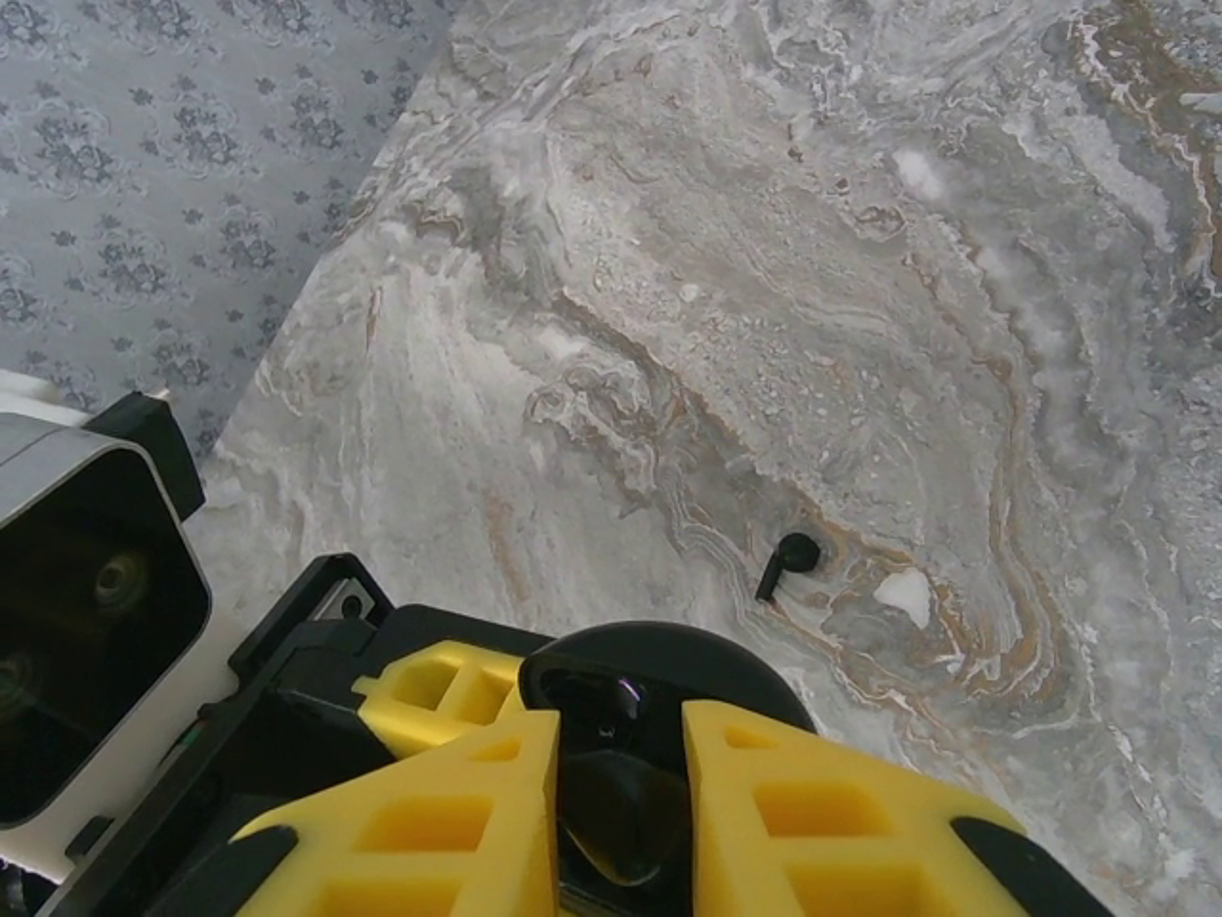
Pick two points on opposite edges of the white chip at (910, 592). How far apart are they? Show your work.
Actual span ≈ 1.8 cm
Endpoints: (885, 577), (930, 605)
Span in pixels = √((930 − 885)² + (605 − 577)²) = 53 px
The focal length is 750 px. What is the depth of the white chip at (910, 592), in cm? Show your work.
Depth = focal length × actual span / span in pixels = 750 × 1.8 / 53 = 25.5 cm
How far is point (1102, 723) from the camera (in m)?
0.228
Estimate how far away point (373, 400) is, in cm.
50.0
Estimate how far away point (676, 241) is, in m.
0.387
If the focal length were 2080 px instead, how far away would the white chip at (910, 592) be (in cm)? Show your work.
Depth = focal length × actual span / span in pixels = 2080 × 1.8 / 53 = 70.6 cm
